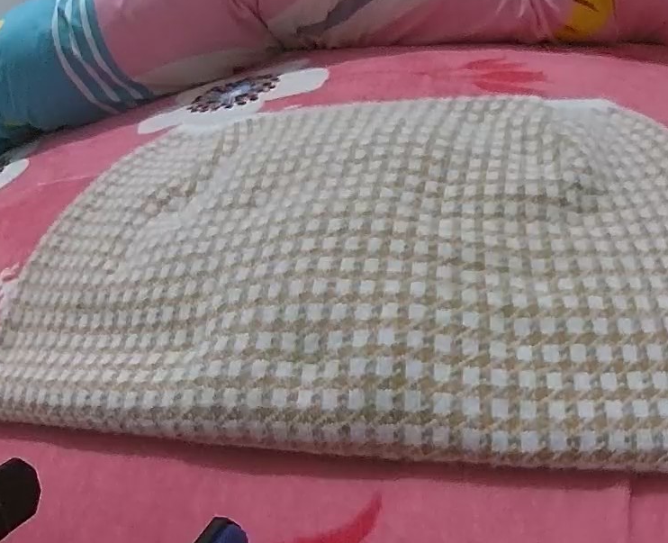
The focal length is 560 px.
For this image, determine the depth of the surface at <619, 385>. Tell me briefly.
Depth: 197 mm.

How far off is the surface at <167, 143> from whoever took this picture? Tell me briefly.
Depth: 454 mm.

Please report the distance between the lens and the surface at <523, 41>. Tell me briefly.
I'd estimate 674 mm.

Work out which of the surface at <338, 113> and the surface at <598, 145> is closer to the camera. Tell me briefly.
The surface at <598, 145> is nearer the lens.

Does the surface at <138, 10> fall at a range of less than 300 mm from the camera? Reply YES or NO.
NO

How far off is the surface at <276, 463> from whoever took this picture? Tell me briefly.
I'd say 232 mm.

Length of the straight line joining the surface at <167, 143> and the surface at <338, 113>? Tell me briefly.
It comes to 159 mm.

